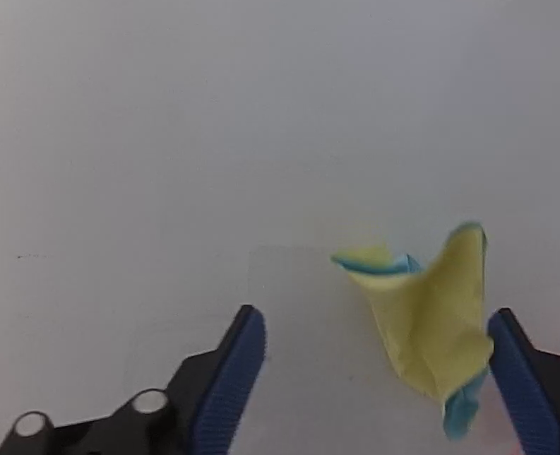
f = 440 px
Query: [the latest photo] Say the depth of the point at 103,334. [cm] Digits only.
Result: 14.0
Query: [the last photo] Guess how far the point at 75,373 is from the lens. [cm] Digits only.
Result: 13.9
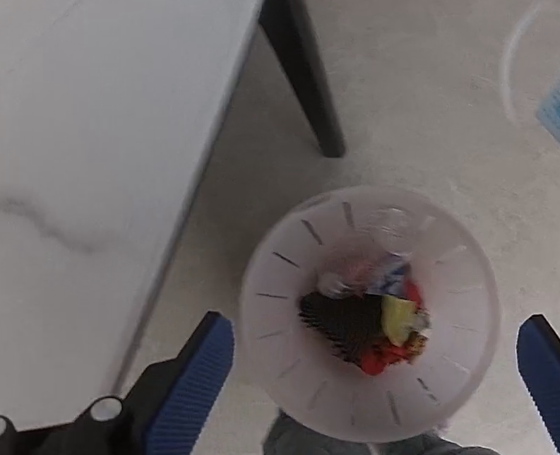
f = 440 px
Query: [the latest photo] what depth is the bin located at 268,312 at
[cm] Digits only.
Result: 47.7
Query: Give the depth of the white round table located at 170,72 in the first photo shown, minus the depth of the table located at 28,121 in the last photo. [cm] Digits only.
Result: -9.1
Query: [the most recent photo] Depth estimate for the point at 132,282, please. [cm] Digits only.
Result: 20.8
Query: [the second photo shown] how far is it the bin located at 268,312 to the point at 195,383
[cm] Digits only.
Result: 38.7
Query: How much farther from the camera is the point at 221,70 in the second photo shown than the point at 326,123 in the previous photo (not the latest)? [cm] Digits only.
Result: 7.8
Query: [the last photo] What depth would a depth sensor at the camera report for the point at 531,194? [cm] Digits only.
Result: 87.0
